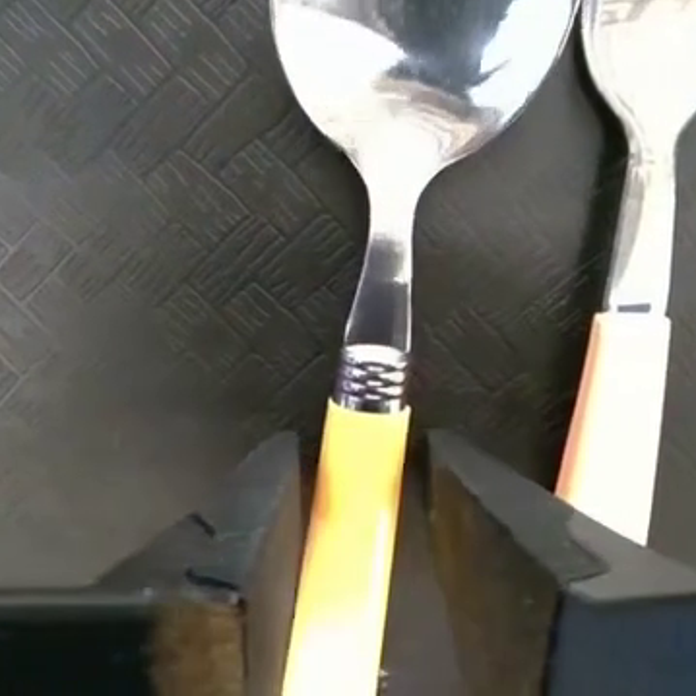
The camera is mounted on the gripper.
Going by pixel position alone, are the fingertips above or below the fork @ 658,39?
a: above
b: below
b
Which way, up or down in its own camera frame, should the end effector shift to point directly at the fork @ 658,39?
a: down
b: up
b
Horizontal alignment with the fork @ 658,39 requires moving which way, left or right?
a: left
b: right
b
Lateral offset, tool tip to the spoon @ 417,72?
Right 6 mm.
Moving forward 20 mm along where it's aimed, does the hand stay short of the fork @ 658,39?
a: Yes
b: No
b
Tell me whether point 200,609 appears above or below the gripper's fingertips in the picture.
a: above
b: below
b
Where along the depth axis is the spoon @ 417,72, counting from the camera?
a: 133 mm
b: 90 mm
b
